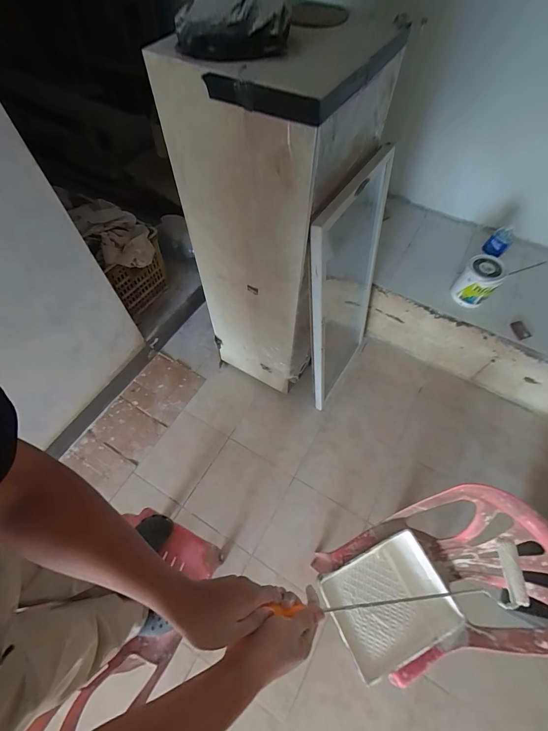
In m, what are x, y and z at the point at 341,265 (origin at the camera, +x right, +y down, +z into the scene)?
(0.384, -0.568, 1.823)

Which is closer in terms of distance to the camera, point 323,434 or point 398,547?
point 398,547

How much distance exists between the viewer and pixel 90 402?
165.2 centimetres

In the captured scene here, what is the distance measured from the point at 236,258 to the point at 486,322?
1.242m

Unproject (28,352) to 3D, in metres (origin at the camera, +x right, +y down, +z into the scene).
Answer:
(-1.013, -0.054, 1.325)

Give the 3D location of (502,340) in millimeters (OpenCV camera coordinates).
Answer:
(1104, -123, 1555)

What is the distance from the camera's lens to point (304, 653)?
41.8cm

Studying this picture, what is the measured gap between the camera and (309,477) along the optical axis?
156.3 cm

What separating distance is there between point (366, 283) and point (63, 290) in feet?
4.554

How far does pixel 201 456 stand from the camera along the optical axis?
1621 millimetres

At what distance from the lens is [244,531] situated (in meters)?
1.450

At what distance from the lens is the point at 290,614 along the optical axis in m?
0.436

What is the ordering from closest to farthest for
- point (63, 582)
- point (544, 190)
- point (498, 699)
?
point (63, 582) < point (498, 699) < point (544, 190)

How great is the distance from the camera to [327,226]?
882 millimetres

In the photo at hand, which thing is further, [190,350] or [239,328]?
[190,350]

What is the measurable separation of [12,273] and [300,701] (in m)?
1.832

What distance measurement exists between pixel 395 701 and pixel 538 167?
2.430 metres

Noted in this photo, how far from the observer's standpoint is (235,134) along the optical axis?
2.485ft

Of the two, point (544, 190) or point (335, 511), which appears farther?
point (544, 190)

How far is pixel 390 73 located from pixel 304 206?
0.403 metres

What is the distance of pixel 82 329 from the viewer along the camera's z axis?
140.9 cm

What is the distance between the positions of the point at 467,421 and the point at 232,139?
5.542ft

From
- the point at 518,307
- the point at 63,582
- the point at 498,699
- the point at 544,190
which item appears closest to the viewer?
the point at 63,582
